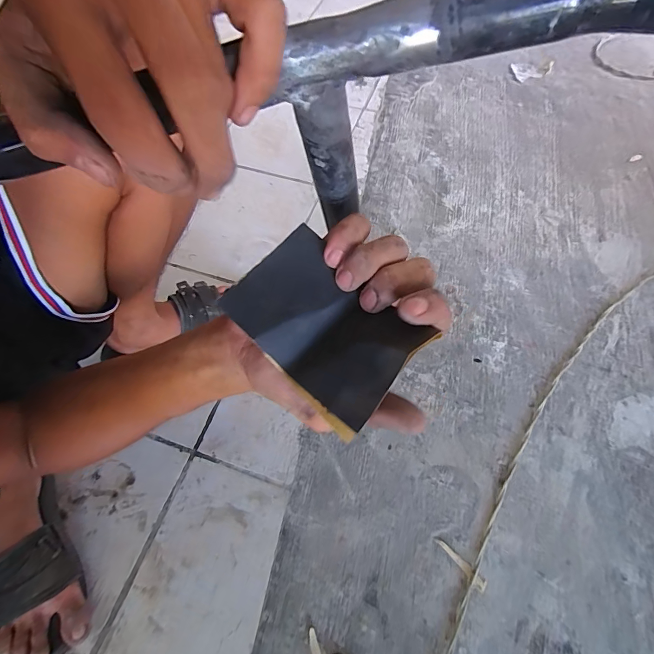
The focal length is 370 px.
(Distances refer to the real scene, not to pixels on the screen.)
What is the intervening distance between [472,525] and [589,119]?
0.986m

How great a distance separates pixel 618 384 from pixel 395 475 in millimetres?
401

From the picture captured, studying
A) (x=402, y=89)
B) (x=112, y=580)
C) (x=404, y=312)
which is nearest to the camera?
(x=404, y=312)

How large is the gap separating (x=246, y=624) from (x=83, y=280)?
0.460m

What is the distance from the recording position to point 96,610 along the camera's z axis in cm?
47.8

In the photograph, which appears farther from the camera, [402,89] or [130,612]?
[402,89]

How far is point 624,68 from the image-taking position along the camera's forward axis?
1.008 meters

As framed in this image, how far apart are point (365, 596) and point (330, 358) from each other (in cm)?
43.5

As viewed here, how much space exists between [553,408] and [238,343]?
0.561 m

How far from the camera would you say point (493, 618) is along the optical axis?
464mm

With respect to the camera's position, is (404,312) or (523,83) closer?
(404,312)

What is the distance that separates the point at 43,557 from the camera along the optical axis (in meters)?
0.459

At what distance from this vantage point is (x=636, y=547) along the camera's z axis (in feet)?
1.626

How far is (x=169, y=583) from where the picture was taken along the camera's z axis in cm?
49.9

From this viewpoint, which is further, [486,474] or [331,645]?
[486,474]

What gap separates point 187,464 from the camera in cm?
56.5

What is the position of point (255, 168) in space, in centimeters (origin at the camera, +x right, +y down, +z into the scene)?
(-16.5, -36.3, 85.2)

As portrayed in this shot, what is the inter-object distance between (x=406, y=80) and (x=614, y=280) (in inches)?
28.52

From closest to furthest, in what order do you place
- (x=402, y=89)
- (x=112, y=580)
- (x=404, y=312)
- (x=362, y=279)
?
1. (x=404, y=312)
2. (x=362, y=279)
3. (x=112, y=580)
4. (x=402, y=89)

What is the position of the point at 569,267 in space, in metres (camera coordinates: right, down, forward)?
(0.467, -0.114, 0.715)

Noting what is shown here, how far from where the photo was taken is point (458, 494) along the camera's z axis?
1.752 feet

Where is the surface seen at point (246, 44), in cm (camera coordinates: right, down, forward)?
(-2.9, -10.1, 13.3)

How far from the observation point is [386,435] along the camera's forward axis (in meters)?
0.581
